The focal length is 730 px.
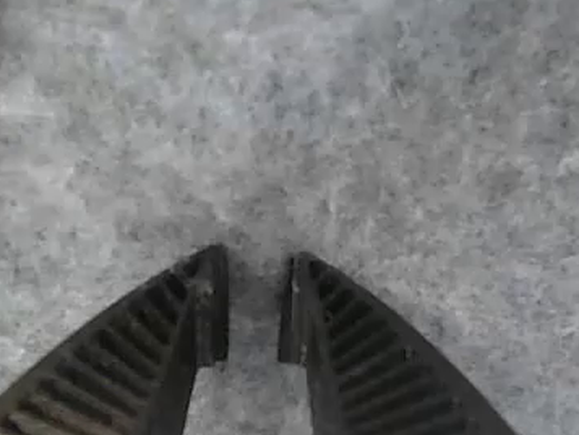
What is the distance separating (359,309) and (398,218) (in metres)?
0.018

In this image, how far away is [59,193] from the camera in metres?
0.113

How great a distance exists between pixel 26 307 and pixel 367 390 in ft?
0.188

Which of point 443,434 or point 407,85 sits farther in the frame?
point 407,85

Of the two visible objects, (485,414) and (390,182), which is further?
(390,182)

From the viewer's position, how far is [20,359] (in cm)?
12.3

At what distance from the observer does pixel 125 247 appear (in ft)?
0.385

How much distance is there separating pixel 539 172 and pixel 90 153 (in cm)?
7.1

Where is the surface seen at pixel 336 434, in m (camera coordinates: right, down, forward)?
(0.005, 0.025, 0.091)

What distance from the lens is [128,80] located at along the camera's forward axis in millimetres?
107

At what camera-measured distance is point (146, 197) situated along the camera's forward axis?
0.375 ft

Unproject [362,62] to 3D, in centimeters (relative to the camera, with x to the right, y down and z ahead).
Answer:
(1.1, -2.3, 10.9)

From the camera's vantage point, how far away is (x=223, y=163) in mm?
113

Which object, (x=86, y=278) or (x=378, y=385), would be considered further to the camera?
(x=86, y=278)

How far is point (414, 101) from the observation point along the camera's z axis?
0.112 m

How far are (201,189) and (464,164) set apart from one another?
1.64 inches

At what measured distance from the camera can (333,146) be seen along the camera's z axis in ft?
0.374

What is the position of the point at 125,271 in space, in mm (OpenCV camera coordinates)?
(-26, 9, 119)

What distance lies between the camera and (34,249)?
4.58 inches

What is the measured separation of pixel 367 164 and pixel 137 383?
48 mm

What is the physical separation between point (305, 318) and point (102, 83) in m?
0.046
